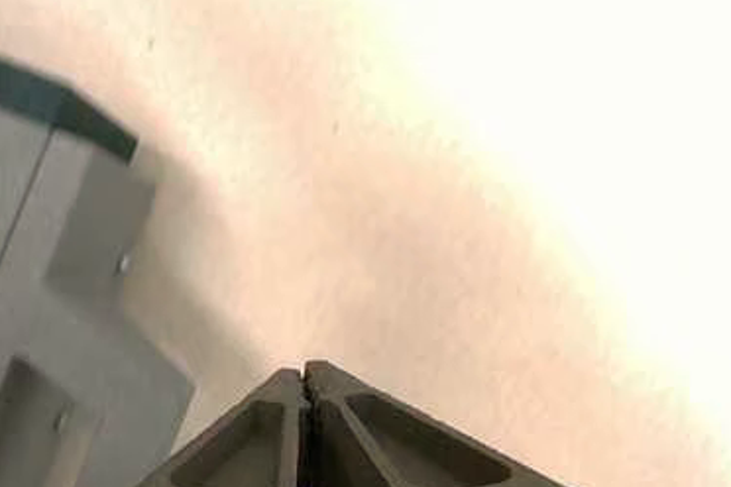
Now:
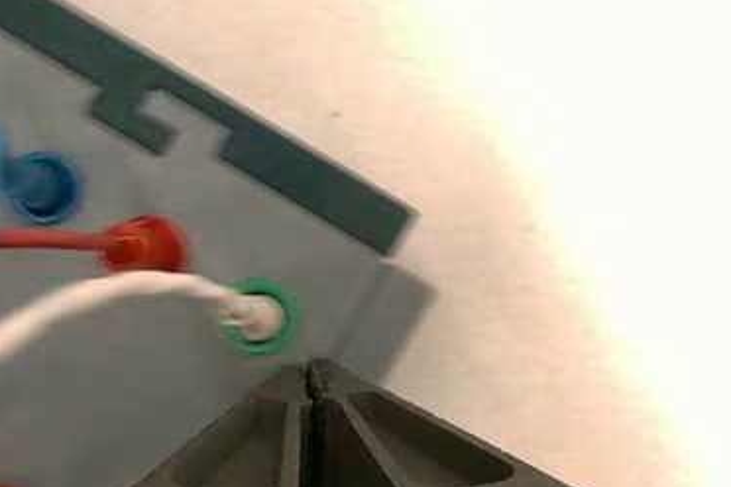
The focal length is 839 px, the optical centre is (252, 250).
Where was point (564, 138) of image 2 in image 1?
[369, 49]
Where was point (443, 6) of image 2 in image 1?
out of view
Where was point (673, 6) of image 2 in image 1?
out of view
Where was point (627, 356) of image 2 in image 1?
[443, 241]
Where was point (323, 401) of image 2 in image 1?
on the gripper
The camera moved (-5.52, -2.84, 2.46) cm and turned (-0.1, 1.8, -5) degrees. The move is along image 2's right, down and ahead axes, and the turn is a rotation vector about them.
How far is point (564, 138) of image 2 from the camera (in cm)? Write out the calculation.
Match in image 1: (369, 49)
Lens distortion: small
With the camera's turn undone = (369, 49) rotated by (0.1, -1.8, 5) degrees = (359, 58)
Parallax in x = 359 − 564 = -205 px
Pixels from centre = 359 − 252 = 107 px
Depth = (focal length × move right − pixels from centre × move ahead) ÷ parallax = (839 × (-5.52) − 107 × 2.46) ÷ (-205) = (-4631.28 − 263.22) ÷ (-205) = -4894.5 ÷ (-205) = 23.9 cm
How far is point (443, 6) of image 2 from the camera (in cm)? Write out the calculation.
Match in image 1: out of view, so can't triangulate
Depth ≈ 24.1 cm
